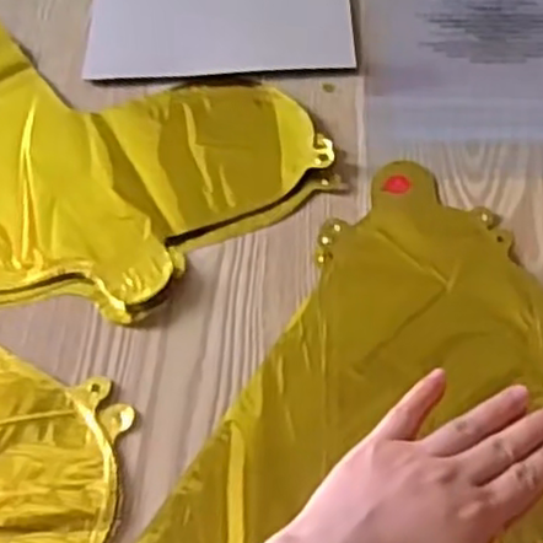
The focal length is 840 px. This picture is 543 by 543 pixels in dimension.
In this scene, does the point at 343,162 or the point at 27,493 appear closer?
the point at 27,493

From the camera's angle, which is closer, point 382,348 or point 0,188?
point 382,348

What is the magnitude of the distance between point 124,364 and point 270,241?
11.3 cm

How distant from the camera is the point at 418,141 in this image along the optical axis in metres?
0.564

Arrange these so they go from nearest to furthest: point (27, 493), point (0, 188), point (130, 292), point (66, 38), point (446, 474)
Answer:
point (446, 474), point (27, 493), point (130, 292), point (0, 188), point (66, 38)

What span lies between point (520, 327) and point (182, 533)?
0.690 ft

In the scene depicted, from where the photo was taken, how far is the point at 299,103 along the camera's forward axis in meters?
0.589

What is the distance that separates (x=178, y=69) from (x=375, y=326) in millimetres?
265

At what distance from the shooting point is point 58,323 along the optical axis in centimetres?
51.0

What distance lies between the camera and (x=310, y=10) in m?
0.647

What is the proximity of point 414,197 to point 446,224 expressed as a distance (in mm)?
31

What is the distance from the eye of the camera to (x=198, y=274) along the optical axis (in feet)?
1.700

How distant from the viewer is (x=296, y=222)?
53.1 cm

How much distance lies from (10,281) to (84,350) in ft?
0.235

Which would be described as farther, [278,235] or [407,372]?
[278,235]

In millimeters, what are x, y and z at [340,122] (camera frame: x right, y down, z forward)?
(48, -104, 579)

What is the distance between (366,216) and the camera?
0.529 m

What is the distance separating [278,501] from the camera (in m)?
0.438

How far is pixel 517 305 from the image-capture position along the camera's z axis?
47.7 centimetres

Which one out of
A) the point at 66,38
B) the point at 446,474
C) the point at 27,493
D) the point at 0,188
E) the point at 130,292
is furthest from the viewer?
the point at 66,38

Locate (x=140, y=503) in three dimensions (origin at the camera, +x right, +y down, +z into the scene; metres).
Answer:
(-0.064, 0.115, 0.442)

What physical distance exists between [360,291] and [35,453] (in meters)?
0.194

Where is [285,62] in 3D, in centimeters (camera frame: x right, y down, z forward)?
(1.1, -15.6, 62.4)
